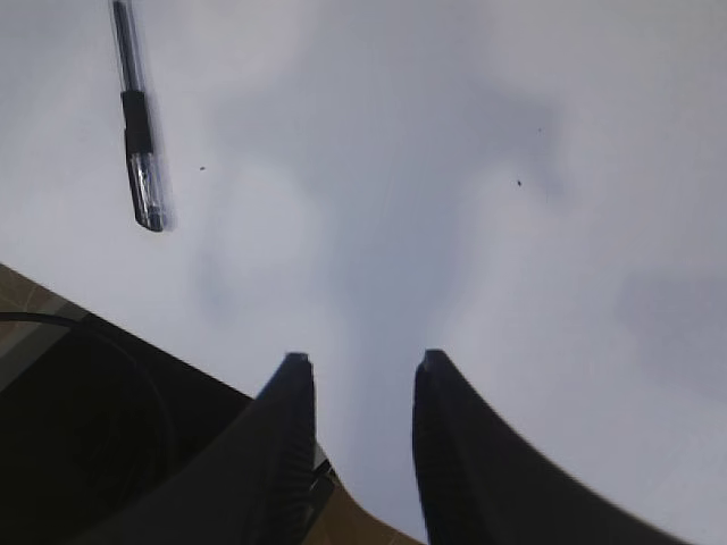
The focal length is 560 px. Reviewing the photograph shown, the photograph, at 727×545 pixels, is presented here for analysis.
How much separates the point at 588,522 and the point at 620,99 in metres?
0.240

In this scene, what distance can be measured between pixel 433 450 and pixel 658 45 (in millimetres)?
238

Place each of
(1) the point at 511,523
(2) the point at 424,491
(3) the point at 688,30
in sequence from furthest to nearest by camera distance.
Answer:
1. (3) the point at 688,30
2. (2) the point at 424,491
3. (1) the point at 511,523

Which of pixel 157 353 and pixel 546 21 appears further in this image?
pixel 157 353

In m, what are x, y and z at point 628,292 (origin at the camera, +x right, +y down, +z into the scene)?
(0.124, 0.019, 0.265)

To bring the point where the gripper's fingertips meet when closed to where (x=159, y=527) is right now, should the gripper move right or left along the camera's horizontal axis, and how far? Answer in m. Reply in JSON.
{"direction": "left", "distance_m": 0.022}

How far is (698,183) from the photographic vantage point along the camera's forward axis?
0.849 ft

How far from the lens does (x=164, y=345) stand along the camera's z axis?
0.289 m

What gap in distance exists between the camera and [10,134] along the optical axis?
0.288 meters

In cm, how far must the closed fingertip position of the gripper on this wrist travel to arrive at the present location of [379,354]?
16.1

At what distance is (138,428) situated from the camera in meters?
0.300

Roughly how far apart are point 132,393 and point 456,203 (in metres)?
0.196

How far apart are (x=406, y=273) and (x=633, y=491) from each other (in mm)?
152

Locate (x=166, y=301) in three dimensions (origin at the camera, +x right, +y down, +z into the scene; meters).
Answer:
(-0.103, 0.026, 0.288)

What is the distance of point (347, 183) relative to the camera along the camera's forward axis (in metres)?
0.275

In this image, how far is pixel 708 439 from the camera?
26.6 cm

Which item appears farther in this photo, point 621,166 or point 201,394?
point 201,394

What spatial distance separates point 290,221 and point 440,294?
0.083 meters

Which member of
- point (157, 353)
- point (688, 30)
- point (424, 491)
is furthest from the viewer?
point (157, 353)

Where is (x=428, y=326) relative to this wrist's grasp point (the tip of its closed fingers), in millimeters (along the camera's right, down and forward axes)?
(32, 12, 155)

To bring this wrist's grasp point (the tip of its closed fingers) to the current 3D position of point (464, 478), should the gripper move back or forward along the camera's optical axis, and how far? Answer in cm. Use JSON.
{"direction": "back", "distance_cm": 4.8}

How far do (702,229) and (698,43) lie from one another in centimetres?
8.5

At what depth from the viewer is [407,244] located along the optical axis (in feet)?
0.899

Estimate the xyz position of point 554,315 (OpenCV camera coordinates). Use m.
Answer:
(0.091, 0.031, 0.269)

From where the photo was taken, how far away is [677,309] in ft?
0.865

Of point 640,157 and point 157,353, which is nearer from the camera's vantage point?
point 640,157

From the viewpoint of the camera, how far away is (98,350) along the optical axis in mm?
302
